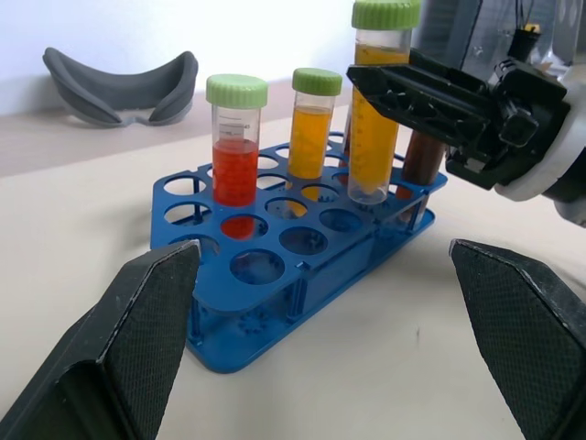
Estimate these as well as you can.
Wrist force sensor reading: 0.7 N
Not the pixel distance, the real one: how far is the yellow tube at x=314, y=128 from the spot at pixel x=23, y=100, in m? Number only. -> 0.419
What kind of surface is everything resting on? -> A pale, smooth tabletop
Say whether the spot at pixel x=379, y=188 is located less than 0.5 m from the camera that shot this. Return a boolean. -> True
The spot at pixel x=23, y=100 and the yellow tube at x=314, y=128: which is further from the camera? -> spot at pixel x=23, y=100
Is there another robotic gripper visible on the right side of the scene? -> Yes, there is
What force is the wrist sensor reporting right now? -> The wrist force sensor is reporting 0.7 N.
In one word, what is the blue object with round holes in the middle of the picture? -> Rack
